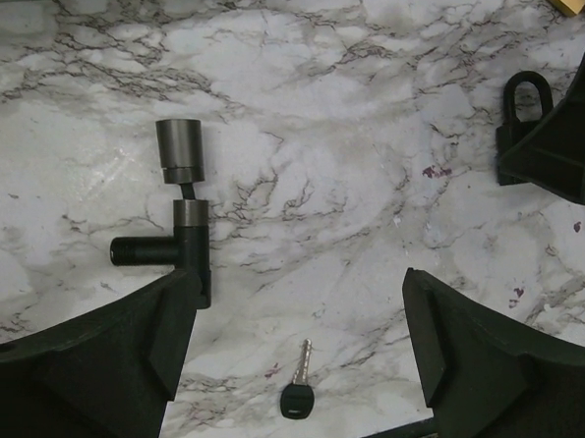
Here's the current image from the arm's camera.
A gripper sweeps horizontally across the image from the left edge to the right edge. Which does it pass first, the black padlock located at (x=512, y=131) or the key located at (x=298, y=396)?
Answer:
the key
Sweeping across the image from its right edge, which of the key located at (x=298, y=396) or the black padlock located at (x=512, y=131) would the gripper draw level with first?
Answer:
the black padlock
